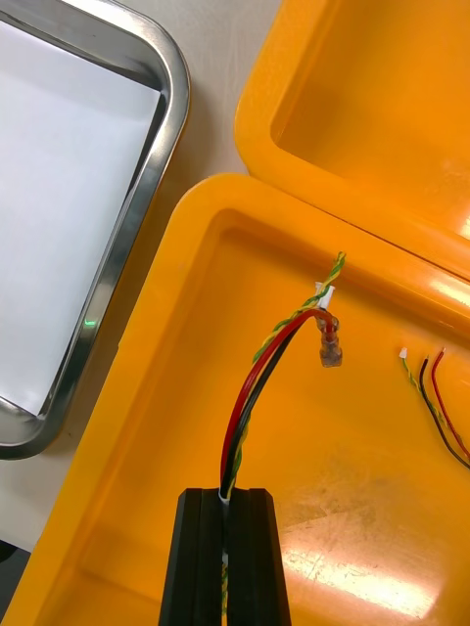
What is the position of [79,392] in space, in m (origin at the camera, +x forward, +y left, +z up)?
(0.254, 0.097, -0.053)

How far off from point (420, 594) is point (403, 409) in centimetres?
14.2

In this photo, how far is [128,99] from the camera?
0.22 m

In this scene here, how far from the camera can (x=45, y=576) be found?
201 mm

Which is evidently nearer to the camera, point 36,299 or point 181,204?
point 181,204

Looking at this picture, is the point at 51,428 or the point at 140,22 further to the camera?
the point at 51,428

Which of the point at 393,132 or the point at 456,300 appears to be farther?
the point at 393,132

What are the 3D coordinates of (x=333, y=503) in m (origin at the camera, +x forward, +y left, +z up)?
(0.260, -0.072, -0.129)

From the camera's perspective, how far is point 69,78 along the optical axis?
21.7 cm

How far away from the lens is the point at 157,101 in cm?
21.2

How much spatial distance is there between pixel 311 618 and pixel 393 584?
6.4 centimetres

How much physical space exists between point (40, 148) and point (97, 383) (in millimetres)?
148

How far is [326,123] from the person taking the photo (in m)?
0.22

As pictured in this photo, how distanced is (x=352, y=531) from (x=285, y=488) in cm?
5.7

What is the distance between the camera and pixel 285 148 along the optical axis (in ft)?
0.73

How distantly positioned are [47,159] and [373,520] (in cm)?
31.3

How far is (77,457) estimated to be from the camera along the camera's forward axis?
0.19 meters

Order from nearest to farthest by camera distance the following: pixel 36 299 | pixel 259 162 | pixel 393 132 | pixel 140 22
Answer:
1. pixel 259 162
2. pixel 140 22
3. pixel 393 132
4. pixel 36 299

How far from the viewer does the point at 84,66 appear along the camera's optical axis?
215 millimetres

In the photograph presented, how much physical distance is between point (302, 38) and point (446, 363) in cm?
19.8

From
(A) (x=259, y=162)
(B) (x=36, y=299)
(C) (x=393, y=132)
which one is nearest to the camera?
(A) (x=259, y=162)

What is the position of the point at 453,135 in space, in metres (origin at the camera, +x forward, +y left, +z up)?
(0.217, -0.129, 0.101)

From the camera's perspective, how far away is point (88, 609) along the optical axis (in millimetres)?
257
